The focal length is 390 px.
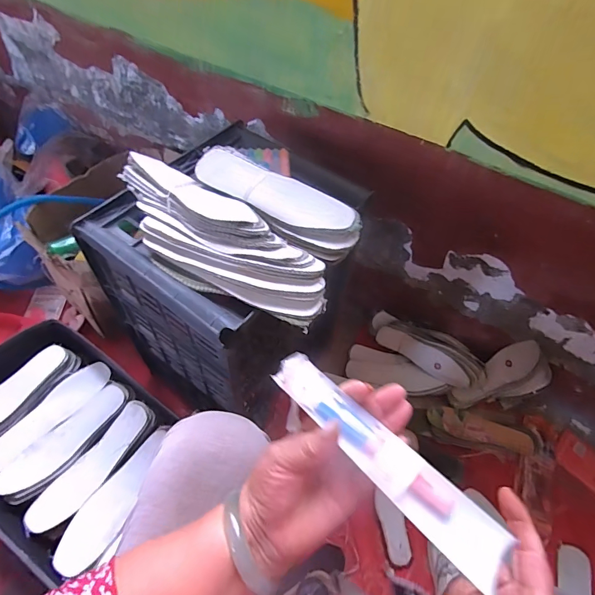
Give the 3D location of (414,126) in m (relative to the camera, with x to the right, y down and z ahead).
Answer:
(0.187, -0.274, 0.626)

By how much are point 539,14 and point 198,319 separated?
1.771 feet

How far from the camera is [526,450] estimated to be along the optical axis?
84.5cm

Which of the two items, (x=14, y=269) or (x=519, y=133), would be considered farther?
(x=14, y=269)

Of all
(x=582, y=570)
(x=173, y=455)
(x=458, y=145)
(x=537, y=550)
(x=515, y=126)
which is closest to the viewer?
(x=537, y=550)

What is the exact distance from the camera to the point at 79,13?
787mm

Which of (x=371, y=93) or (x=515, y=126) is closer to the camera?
(x=515, y=126)

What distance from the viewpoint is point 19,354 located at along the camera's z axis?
73.3 cm

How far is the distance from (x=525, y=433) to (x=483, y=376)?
0.510 feet

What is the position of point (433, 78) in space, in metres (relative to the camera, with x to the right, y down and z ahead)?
(0.195, -0.315, 0.564)

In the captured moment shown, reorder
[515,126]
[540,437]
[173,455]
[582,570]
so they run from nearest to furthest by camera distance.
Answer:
[173,455] → [515,126] → [582,570] → [540,437]

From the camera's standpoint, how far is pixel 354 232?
1.644ft

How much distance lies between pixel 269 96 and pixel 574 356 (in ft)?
2.589

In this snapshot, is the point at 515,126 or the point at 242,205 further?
the point at 515,126

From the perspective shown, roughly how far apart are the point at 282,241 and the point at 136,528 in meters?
0.337

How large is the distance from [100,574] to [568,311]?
806mm

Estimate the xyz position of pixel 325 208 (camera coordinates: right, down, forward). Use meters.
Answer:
(0.037, -0.115, 0.509)

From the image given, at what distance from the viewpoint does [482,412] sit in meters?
0.904

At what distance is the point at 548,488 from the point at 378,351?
43.9cm

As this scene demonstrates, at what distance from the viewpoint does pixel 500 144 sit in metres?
0.583

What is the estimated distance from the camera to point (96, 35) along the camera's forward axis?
32.26 inches

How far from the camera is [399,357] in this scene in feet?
3.131

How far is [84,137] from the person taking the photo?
108.6 cm
